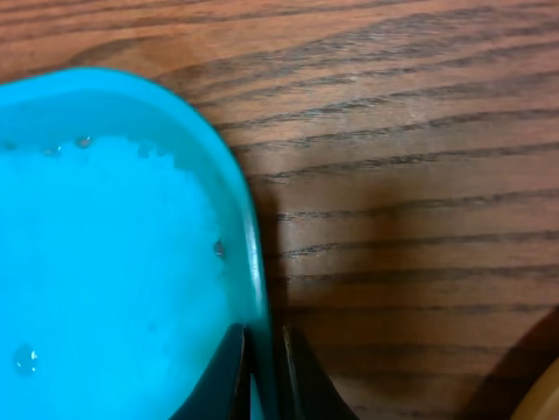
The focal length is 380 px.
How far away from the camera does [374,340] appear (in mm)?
104

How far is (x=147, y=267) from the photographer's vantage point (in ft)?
0.353

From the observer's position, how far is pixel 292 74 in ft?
0.350

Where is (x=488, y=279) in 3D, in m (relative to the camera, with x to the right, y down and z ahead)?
(0.054, 0.018, 0.100)

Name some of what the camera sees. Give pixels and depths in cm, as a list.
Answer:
- table [454, 139]: 10.1 cm

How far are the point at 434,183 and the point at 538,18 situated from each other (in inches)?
1.92

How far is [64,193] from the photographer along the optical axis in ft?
0.364

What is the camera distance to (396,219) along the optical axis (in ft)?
0.338

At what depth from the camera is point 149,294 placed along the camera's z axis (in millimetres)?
107

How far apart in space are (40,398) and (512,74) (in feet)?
0.533

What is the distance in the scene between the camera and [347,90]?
10.5 cm

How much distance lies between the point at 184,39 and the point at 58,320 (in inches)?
3.65

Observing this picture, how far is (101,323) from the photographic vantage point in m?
0.109

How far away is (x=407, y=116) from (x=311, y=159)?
0.028m

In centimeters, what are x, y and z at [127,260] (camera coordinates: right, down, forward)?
(-4.4, 1.5, 10.8)
